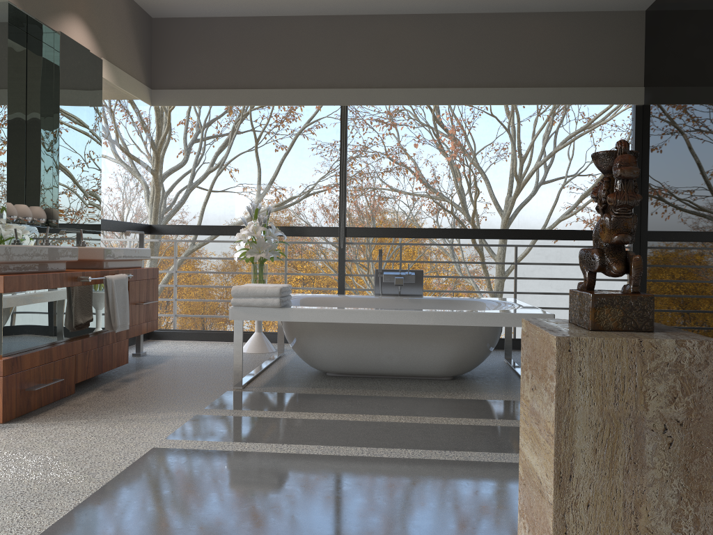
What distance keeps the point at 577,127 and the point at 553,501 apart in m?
7.15

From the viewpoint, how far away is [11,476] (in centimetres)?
227

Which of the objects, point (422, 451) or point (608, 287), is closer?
point (422, 451)

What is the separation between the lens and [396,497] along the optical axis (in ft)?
7.01

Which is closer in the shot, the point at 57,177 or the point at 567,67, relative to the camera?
the point at 57,177

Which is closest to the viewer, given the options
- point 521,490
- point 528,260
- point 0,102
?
point 521,490

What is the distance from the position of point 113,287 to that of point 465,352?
226 cm

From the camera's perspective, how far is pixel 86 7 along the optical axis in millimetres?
4565

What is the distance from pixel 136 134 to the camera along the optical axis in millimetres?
7599

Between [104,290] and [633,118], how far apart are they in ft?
28.9

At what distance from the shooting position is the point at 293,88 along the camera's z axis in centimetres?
564

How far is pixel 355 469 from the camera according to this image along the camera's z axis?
240cm

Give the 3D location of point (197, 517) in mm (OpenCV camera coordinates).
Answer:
(-501, 808, 1944)

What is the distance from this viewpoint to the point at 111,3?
4935 millimetres

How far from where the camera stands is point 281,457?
8.31 feet

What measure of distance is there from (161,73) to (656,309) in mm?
4816

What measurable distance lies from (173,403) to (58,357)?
687 millimetres

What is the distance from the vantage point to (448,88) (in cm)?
552

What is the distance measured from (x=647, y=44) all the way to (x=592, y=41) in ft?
1.50

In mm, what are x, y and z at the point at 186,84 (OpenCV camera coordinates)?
(-1576, -1635, 5717)

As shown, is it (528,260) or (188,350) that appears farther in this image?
(528,260)

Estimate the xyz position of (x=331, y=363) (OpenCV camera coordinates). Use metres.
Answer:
(-0.16, 0.68, 4.10)

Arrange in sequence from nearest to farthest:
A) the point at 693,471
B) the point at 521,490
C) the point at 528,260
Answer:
the point at 693,471
the point at 521,490
the point at 528,260
